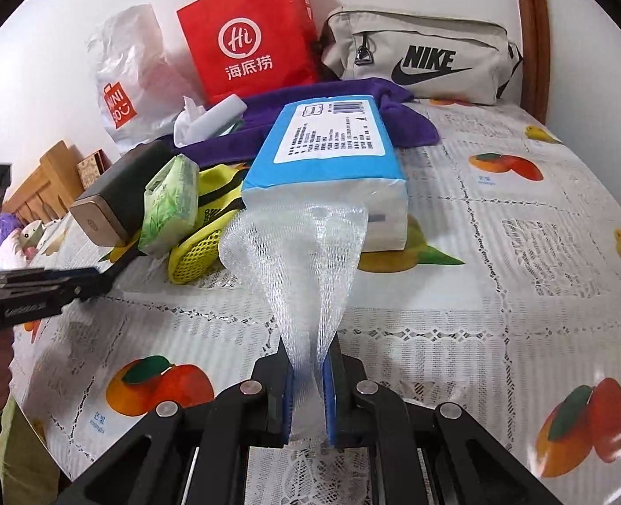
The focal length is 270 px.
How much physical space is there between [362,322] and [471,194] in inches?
5.68

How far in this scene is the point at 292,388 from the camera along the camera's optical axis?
80 mm

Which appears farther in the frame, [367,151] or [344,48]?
[344,48]

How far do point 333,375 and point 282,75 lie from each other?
494mm

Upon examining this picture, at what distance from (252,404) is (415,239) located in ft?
0.459

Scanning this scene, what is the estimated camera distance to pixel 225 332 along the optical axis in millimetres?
143

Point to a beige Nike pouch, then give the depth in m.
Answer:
(422,58), 0.329 m

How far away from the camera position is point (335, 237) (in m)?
0.123

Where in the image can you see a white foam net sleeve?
(303, 256)

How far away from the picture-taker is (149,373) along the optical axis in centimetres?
13.0

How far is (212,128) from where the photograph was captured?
0.288 m

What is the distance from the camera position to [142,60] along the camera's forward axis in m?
0.345

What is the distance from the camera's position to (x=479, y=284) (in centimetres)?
13.2

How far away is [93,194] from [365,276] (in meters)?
0.261

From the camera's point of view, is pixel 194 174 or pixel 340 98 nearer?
pixel 194 174

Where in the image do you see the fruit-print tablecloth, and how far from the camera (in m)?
[501, 274], 0.133 m

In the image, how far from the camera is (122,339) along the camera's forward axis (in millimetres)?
150

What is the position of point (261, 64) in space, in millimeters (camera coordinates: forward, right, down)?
(403, -89, -344)

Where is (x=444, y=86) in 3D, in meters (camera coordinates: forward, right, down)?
(0.350, 0.223, -0.281)

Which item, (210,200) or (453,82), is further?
(453,82)

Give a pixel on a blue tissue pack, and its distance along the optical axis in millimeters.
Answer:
(329, 151), 147 millimeters
